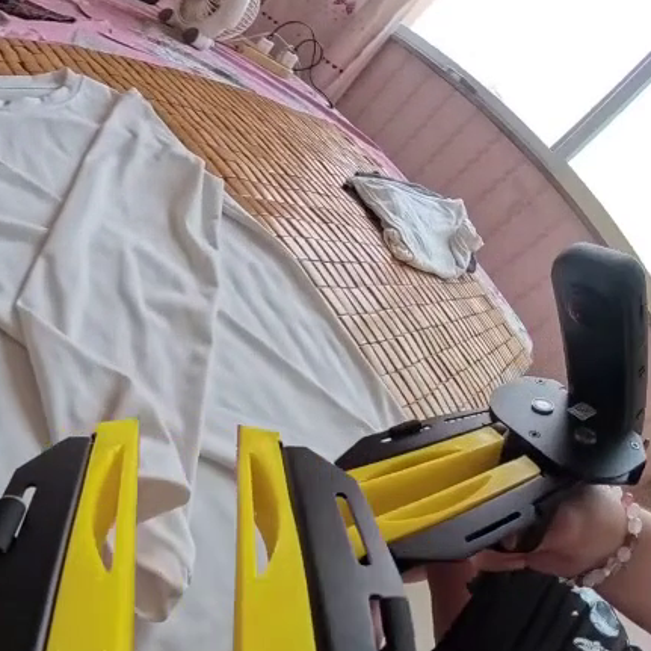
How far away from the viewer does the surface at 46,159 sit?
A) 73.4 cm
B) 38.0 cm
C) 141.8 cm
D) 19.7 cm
B)

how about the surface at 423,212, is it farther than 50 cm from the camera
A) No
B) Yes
B)

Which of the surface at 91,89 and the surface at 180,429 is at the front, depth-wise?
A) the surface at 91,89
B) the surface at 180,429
B)

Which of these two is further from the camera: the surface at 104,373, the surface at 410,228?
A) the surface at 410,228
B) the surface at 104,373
A)

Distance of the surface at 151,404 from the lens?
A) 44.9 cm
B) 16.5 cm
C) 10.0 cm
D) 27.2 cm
D)

